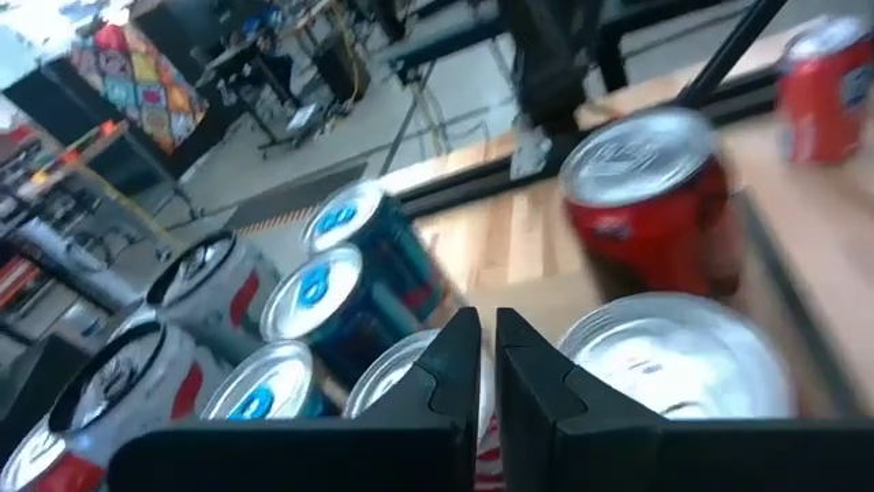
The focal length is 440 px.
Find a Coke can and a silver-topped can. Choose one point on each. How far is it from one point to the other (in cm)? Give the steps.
Coke can: at (208, 294), depth ≈ 20.0 cm
Silver-topped can: at (268, 390), depth ≈ 15.6 cm
Offset across the image ≈ 5.4 cm
Depth offset = 20.0 - 15.6 = 4.4 cm
Distance = sqrt(offset across the image^2 + depth offset^2) = sqrt(5.4^2 + 4.4^2) = 7.0 cm
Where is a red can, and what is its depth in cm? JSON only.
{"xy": [824, 86], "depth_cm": 38.7}
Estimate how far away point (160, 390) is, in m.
0.170
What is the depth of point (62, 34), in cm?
424.0
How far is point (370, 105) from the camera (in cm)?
397.7
